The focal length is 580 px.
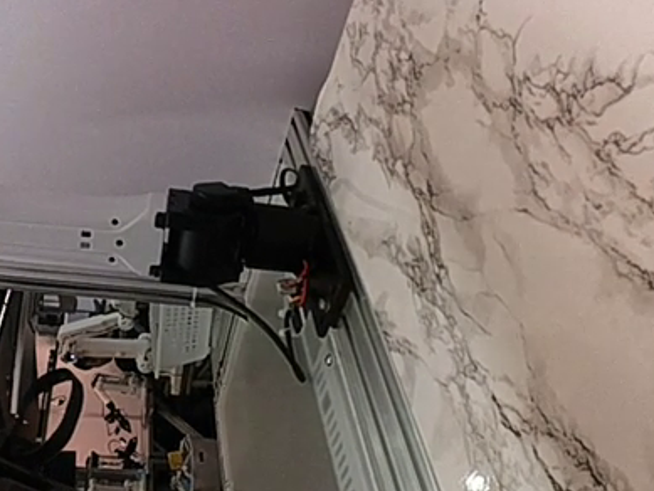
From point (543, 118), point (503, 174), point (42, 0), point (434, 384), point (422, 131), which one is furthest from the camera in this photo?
point (42, 0)

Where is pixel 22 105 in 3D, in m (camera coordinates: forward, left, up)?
(0.612, 0.358, 0.174)

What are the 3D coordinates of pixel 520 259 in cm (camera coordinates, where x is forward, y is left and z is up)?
(26.9, -9.3, -0.6)

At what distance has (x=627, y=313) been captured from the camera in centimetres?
20.0

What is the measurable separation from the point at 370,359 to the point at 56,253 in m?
0.271

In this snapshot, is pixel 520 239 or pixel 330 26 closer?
pixel 520 239

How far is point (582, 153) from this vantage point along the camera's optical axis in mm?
235

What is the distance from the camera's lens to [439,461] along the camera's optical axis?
1.009ft

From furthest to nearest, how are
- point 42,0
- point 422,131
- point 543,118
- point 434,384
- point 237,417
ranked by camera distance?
point 237,417, point 42,0, point 422,131, point 434,384, point 543,118

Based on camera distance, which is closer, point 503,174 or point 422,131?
point 503,174

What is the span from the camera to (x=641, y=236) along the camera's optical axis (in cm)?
19.9

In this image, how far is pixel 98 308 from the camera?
131.0 centimetres

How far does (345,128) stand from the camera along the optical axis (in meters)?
0.524

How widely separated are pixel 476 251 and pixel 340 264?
0.606ft

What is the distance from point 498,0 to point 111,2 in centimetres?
43.6

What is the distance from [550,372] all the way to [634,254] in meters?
0.066

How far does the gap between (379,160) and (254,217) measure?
0.129 m

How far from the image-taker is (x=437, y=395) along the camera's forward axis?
32.2 cm

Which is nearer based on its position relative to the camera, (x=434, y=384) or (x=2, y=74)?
(x=434, y=384)

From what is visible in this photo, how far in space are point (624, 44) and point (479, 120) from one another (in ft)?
0.365

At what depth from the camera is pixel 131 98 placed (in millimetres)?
644

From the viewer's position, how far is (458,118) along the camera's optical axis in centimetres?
34.1

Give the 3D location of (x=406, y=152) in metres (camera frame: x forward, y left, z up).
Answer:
(0.403, -0.055, 0.066)
